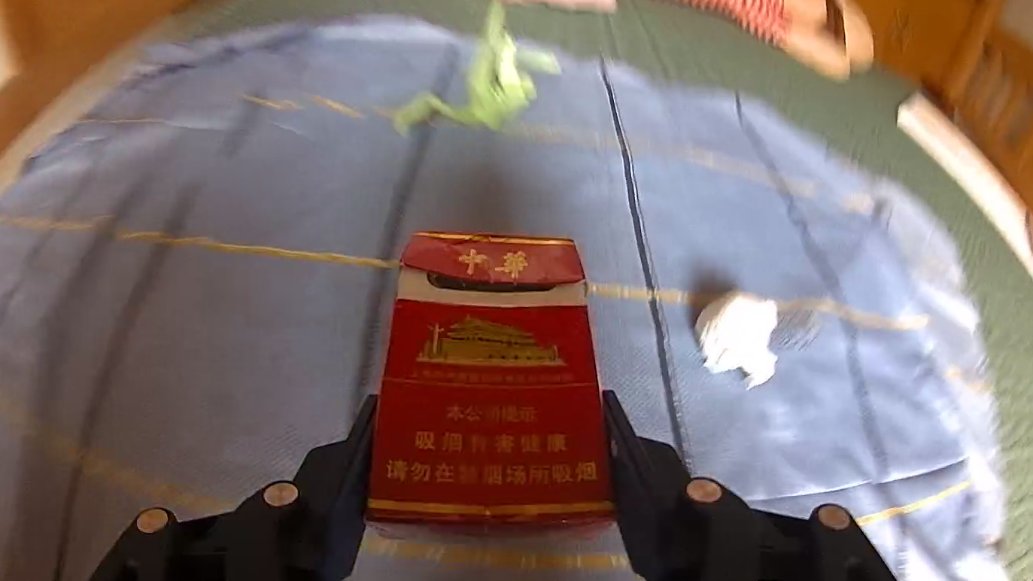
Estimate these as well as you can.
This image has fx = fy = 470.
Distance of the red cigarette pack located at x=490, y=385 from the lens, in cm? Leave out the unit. 11.1
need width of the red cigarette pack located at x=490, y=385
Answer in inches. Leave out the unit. 2.1
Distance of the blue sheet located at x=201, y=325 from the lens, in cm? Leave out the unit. 22.5
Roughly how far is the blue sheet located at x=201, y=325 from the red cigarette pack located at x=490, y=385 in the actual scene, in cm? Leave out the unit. 20.1
